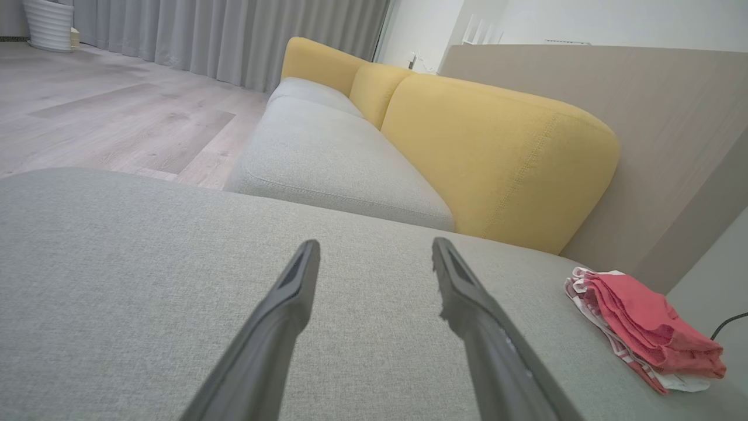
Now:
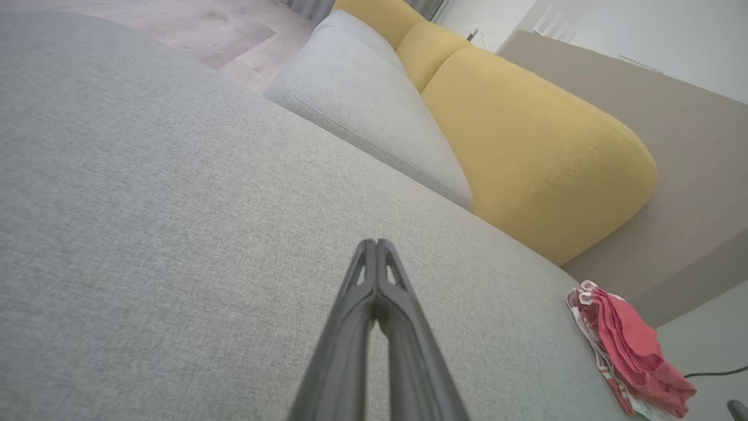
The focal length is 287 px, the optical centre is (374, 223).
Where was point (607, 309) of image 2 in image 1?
[604, 291]
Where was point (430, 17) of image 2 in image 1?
[371, 58]
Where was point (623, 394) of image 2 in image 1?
[649, 374]
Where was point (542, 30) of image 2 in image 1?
[472, 39]
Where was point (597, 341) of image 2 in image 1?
[607, 326]
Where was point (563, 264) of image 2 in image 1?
[560, 251]
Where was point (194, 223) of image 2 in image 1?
[152, 349]
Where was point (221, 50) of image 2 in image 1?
[187, 147]
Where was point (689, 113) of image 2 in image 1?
[625, 72]
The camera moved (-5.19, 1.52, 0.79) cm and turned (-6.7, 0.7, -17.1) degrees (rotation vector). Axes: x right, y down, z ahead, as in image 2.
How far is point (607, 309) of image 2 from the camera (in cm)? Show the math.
Same point in image 1: (604, 291)
Lens distortion: too large to triangulate
Estimated depth ≈ 38.0 cm
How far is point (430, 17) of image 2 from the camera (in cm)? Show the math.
Same point in image 1: (371, 58)
Lens distortion: small
Corrected for the turn = (371, 58) rotated by (6.7, -0.7, 17.1) degrees = (425, 17)
Parallax in x = 425 - 430 = -5 px, too small to triangulate
Estimated depth ≈ 311.9 cm
